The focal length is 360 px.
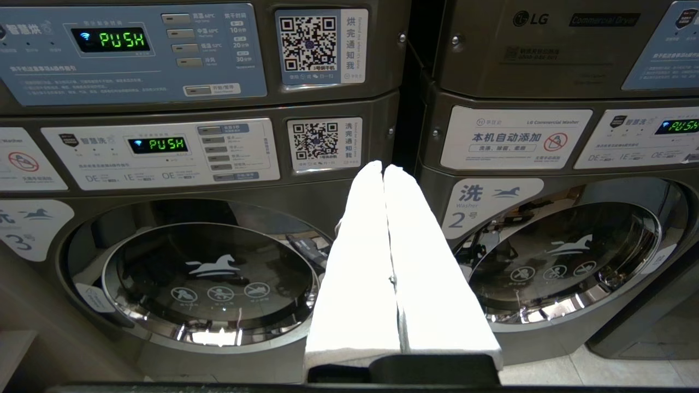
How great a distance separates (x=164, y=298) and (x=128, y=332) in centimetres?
16.5

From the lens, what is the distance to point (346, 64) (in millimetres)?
426

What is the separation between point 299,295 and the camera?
790 millimetres

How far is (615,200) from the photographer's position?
64.8 cm

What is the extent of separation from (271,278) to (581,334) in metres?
0.966

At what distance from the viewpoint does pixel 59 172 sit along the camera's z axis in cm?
49.2

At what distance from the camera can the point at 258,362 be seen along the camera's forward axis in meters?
0.999

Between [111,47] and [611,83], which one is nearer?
[111,47]

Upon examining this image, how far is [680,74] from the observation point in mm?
456

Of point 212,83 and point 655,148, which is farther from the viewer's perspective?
point 655,148

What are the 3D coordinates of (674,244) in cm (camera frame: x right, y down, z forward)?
(70.4, 9.5, 77.7)

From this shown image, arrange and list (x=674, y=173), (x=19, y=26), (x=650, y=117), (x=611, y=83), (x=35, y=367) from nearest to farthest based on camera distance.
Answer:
(x=19, y=26), (x=611, y=83), (x=650, y=117), (x=674, y=173), (x=35, y=367)

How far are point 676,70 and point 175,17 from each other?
1.950ft

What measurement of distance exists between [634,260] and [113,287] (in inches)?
44.55

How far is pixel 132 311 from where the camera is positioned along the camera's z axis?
772 millimetres

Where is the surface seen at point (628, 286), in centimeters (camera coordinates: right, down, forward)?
(68.6, 21.2, 88.2)

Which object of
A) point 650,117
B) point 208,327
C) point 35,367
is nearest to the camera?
point 650,117

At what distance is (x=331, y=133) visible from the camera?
19.47 inches

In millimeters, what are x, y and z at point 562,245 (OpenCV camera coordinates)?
(440, 92, 744)

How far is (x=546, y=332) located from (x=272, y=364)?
31.11 inches

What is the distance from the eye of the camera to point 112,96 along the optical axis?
1.359 feet

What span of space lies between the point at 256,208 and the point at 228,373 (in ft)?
2.285

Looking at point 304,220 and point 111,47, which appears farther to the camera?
point 304,220
